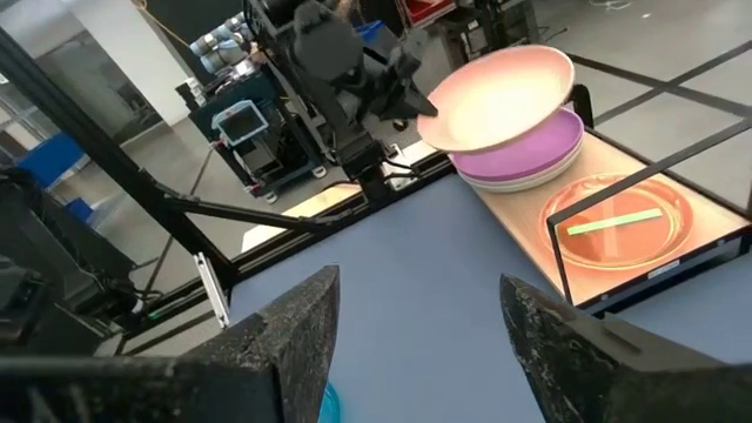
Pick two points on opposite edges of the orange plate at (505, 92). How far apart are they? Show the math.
True span ~ 19.4 cm
Edges: (422, 135), (570, 61)
Span in pixels = sqrt((570 - 422)**2 + (135 - 61)**2) = 165 px
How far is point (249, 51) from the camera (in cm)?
245.1
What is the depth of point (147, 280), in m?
2.855
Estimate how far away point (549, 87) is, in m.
0.452
